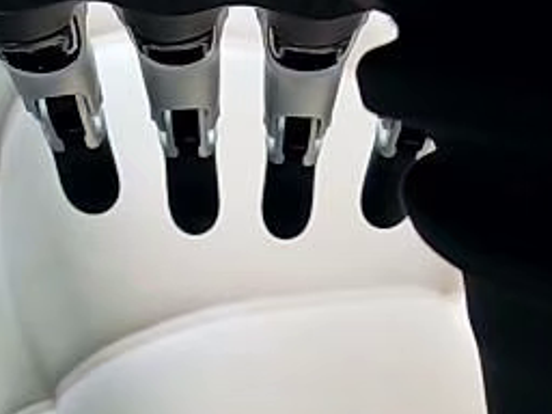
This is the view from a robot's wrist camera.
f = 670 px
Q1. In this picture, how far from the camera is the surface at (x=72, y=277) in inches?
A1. approximately 15.4 inches

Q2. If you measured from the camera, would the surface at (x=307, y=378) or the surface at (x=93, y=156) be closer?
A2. the surface at (x=93, y=156)

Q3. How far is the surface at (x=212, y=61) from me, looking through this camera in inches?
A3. approximately 6.2 inches

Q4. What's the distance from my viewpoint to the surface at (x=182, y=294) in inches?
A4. approximately 14.6 inches

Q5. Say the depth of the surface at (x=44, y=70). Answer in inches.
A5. approximately 5.5 inches

